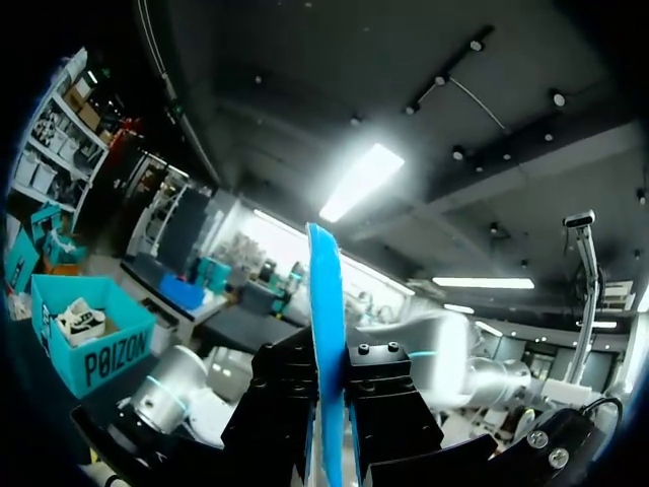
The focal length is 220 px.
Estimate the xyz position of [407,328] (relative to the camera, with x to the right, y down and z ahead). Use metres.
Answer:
(0.140, 0.145, 0.357)

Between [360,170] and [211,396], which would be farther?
[360,170]

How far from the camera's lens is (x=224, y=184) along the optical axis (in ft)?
15.500

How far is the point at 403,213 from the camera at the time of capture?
2.986 meters

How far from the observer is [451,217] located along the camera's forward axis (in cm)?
272.6

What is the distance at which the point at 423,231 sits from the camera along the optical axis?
3559mm

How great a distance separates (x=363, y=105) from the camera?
1.927 m

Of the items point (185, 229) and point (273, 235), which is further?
point (273, 235)

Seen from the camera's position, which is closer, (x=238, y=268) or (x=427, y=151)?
(x=427, y=151)

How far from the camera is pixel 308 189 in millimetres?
4074

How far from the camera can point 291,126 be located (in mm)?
2717

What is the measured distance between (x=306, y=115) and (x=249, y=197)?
291.1cm

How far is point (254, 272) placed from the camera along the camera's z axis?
4.706m

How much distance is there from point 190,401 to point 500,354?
6.466 m

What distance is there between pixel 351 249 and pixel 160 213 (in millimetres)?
4487

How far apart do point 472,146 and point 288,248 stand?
429.7 centimetres

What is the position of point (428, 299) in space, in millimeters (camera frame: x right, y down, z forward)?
(2742, 1420, 5461)
